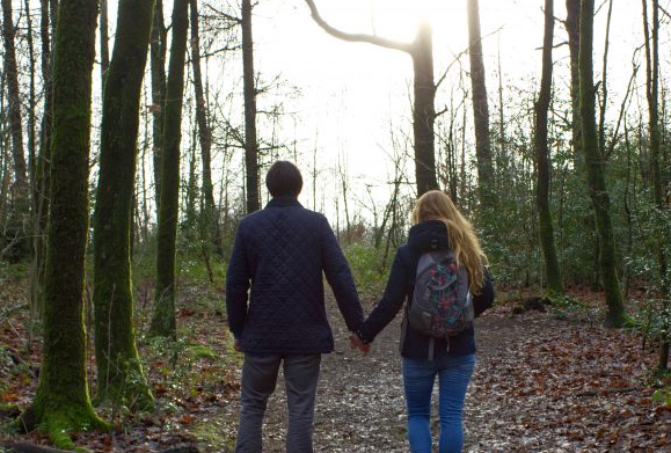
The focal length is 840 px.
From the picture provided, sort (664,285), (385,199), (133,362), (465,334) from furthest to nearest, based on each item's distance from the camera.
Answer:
(385,199) → (664,285) → (133,362) → (465,334)

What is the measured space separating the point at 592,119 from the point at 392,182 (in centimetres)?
1021

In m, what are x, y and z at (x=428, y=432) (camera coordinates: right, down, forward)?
(0.66, 1.47, 5.86)

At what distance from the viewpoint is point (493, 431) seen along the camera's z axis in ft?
28.2

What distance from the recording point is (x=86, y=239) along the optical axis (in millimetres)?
7383

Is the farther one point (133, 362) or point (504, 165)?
point (504, 165)

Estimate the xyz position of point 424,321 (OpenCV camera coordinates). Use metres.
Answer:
(0.61, 0.65, 5.72)

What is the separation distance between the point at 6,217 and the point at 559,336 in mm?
9294

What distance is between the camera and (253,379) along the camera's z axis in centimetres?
590

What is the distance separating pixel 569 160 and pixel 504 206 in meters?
2.08

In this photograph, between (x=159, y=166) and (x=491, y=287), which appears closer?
(x=491, y=287)

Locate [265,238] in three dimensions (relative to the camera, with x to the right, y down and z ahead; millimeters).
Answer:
(-487, 86, 5948)

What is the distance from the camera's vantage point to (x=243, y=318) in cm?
600

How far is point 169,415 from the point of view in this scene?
881cm

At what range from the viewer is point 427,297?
5755mm

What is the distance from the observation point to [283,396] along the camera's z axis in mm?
11076

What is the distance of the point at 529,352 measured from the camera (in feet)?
43.9

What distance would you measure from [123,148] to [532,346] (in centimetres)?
811

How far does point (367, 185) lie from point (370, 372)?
52.4 ft

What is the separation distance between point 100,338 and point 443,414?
3.97 metres

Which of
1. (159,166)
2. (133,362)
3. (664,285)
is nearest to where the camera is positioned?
(133,362)

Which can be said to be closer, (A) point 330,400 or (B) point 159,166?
(A) point 330,400

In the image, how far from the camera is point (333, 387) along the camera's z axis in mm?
11475
